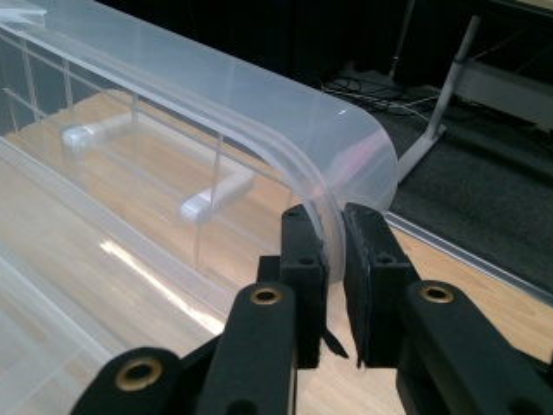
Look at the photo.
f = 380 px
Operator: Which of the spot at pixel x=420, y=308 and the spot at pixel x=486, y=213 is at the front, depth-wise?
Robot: the spot at pixel x=420, y=308
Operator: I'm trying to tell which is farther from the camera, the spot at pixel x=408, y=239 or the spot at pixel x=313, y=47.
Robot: the spot at pixel x=313, y=47
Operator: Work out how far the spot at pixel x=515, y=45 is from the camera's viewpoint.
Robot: about 1.5 metres
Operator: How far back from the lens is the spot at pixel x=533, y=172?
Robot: about 1.6 metres
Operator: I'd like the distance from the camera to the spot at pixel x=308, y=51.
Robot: about 1.7 metres
